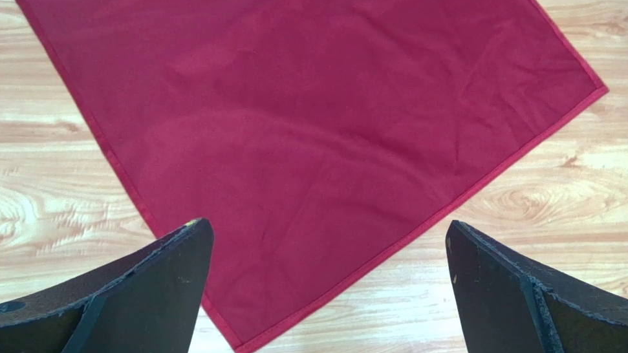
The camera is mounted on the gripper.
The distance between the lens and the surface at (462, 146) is 41 centimetres.
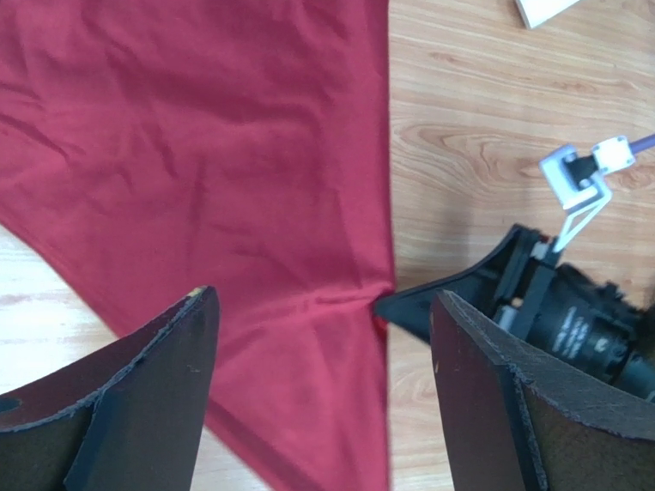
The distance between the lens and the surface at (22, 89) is 32 centimetres.
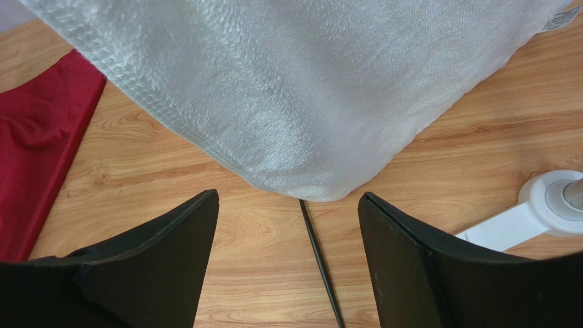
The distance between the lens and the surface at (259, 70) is 10 centimetres.
